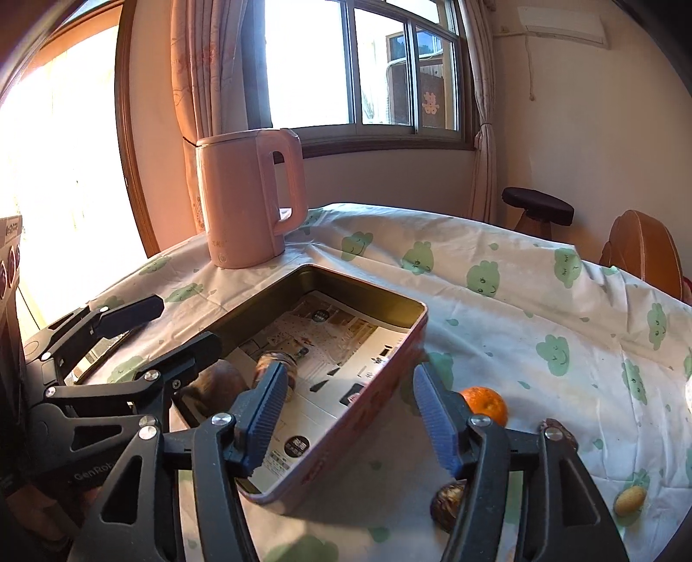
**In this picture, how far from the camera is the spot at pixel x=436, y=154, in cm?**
Approximately 157.2 centimetres.

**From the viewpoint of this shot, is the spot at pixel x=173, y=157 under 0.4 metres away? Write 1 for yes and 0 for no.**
0

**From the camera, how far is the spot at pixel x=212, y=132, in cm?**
72.0 centimetres, roughly.

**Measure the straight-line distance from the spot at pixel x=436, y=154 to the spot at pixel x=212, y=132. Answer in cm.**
About 144.0 centimetres apart.

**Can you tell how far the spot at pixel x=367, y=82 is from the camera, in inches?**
Somewhere near 45.8 inches.

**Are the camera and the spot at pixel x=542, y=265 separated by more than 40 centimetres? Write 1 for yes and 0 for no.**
0

